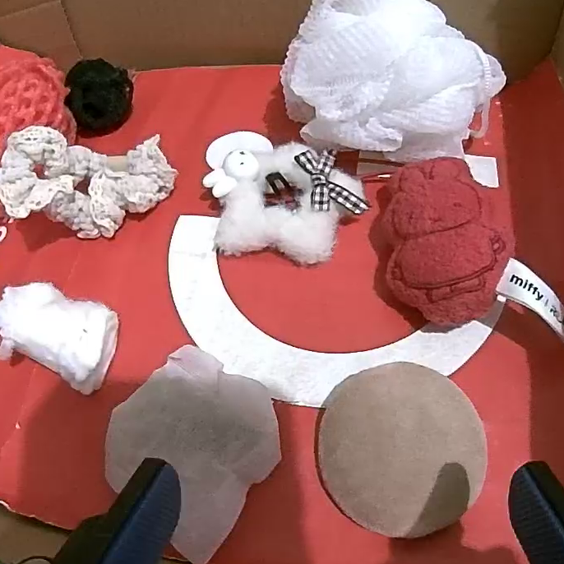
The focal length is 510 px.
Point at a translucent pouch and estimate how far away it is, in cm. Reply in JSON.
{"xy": [194, 442], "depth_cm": 14.5}
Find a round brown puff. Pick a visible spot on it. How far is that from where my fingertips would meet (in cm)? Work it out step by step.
Where the fingertips would meet: pixel (345, 472), depth ≈ 12.9 cm
Round brown puff: pixel (401, 446), depth ≈ 14.6 cm
Forward = object depth - fingertip depth = 14.6 - 12.9 = 1.7 cm
Right of the fingertips ≈ 1.7 cm
Down from the fingertips ≈ -0.3 cm
Total distance = √(forward² + right² + down²) = √(1.7² + 1.7² + (-0.3)²) = 2.4 cm
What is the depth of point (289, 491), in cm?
15.1
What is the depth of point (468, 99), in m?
0.182
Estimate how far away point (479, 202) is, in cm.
16.7
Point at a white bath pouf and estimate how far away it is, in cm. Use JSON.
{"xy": [387, 64], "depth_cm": 17.5}
